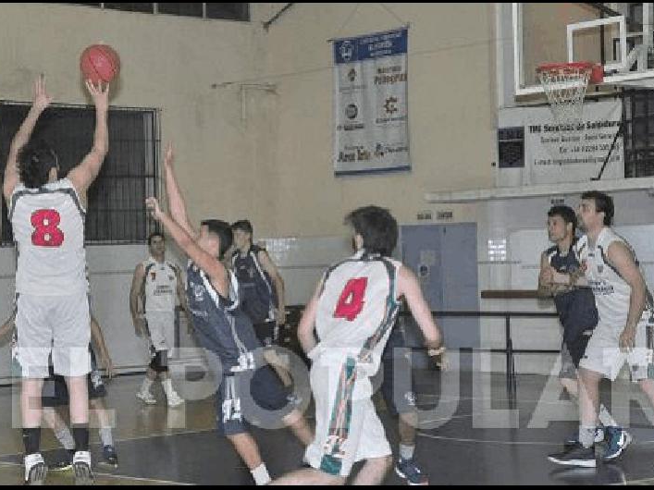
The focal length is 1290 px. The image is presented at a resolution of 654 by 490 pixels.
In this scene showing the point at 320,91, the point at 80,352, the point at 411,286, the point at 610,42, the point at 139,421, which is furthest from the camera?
the point at 320,91

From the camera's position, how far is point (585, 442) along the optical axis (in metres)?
10.8

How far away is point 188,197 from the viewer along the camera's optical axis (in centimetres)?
2236

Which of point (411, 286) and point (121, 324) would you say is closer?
point (411, 286)

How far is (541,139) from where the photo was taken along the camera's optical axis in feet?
63.9

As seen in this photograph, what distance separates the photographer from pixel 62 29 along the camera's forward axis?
2099 centimetres

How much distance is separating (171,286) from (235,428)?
8.69m

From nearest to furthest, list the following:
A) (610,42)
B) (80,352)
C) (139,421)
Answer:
(80,352)
(139,421)
(610,42)

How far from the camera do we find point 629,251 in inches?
405

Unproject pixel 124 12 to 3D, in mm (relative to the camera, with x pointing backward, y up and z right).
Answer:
(-21745, 3914, -3408)

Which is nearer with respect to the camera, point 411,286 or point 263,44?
point 411,286

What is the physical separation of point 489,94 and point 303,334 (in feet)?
42.1

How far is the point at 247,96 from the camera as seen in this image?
23.3 m

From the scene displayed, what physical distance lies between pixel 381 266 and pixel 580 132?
38.5 feet

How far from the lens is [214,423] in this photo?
46.8 feet

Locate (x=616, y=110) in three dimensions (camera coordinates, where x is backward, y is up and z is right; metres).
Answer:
(-18.50, 1.94, 4.16)

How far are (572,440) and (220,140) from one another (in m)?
12.7

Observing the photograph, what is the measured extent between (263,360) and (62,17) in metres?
10.9

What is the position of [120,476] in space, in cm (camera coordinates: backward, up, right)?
(-1061, -190, -169)

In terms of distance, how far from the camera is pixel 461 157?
808 inches

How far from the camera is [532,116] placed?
768 inches

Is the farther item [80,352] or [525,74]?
[525,74]

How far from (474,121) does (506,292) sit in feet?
9.05
